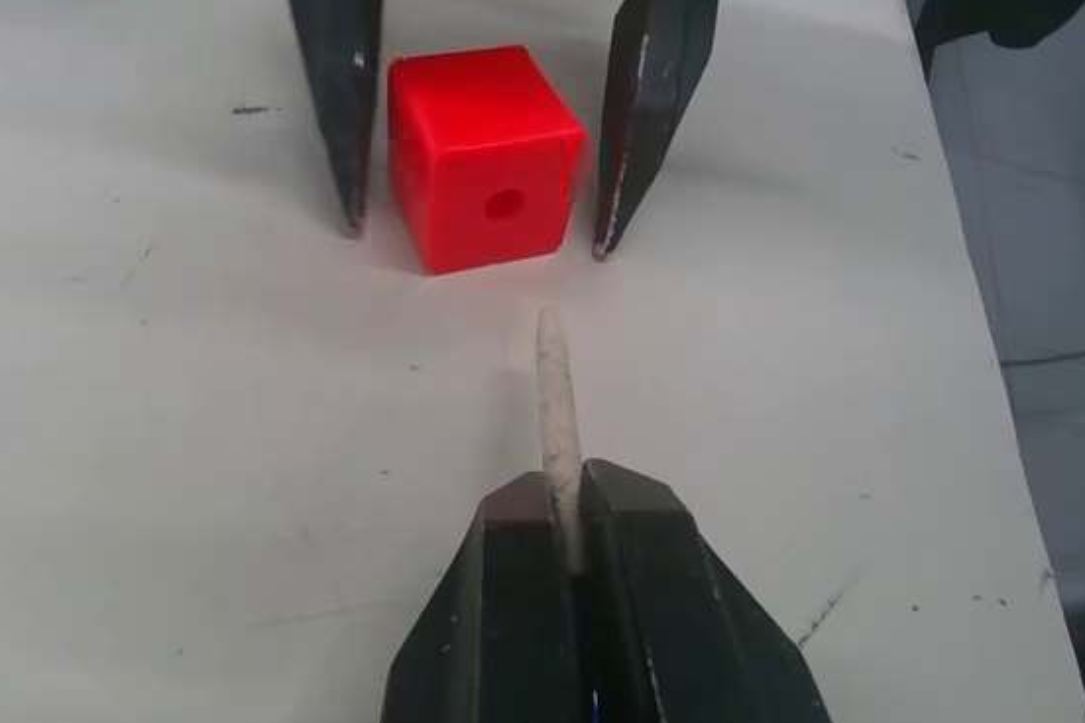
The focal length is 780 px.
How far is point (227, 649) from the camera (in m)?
0.107
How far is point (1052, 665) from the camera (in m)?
0.118
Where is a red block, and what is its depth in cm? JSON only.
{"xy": [486, 142], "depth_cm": 13.0}
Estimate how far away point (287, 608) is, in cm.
11.0
